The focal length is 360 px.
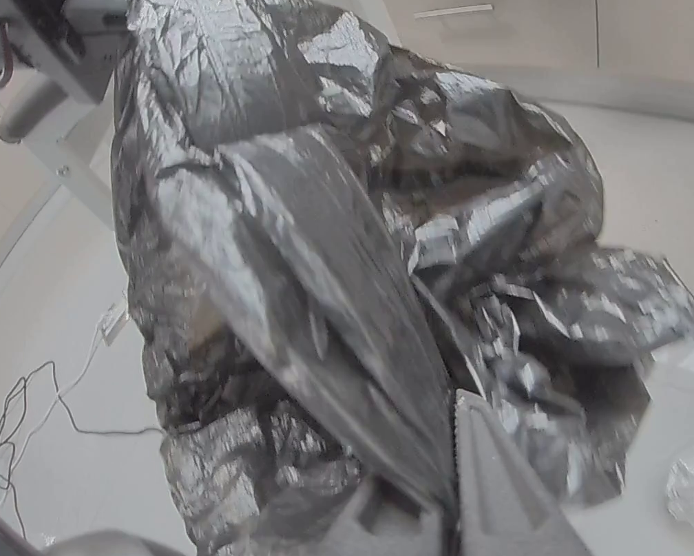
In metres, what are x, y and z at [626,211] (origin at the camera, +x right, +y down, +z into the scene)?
(0.375, -0.078, 0.381)

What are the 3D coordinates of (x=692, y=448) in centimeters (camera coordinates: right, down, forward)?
(28.2, 16.9, 20.9)

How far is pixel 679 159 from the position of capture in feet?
1.187

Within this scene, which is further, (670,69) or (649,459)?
(670,69)

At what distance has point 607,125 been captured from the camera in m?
0.457

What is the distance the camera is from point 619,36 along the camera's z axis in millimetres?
317

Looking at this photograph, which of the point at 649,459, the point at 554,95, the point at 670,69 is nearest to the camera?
the point at 649,459

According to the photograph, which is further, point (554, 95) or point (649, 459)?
point (554, 95)

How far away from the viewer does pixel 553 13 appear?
358mm

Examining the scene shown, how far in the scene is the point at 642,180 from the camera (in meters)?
0.385

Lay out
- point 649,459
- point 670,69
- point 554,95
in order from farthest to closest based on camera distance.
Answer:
point 554,95 > point 670,69 > point 649,459

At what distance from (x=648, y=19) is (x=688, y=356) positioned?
16.93 inches

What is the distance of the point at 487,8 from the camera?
0.405 metres

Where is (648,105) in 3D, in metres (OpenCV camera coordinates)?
(0.497, -0.277, 0.410)

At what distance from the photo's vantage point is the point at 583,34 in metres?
0.353

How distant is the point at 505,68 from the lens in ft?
1.666

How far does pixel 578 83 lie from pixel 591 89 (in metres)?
0.026

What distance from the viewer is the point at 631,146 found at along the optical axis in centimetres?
41.7

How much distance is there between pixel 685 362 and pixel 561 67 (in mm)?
461

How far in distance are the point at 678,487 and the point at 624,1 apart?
555mm

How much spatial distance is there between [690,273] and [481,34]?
19.04 inches

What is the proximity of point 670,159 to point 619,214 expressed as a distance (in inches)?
5.70
